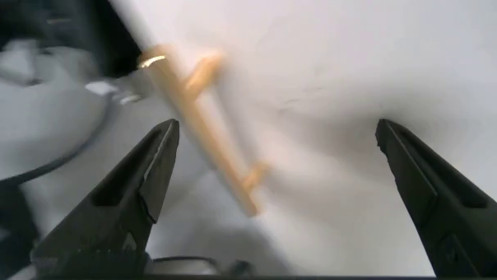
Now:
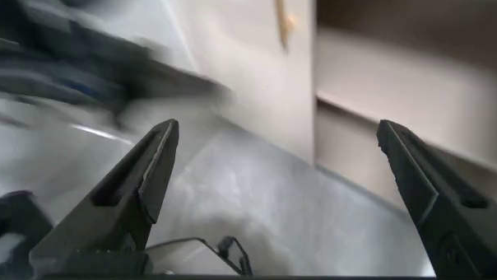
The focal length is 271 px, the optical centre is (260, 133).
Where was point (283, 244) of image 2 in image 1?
out of view
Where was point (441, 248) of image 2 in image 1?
on the gripper
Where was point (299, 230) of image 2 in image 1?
out of view
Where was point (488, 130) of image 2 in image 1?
out of view
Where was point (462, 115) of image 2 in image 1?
out of view
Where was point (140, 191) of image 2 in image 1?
on the gripper
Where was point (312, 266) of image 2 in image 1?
out of view
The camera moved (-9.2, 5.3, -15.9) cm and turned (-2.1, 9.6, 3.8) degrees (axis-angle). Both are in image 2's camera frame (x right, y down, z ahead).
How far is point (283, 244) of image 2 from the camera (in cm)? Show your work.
Match in image 1: out of view, so can't triangulate
Depth ≈ 81.2 cm
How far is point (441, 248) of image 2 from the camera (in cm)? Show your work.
Match in image 1: it moves with the camera, so can't triangulate
Depth ≈ 8.3 cm
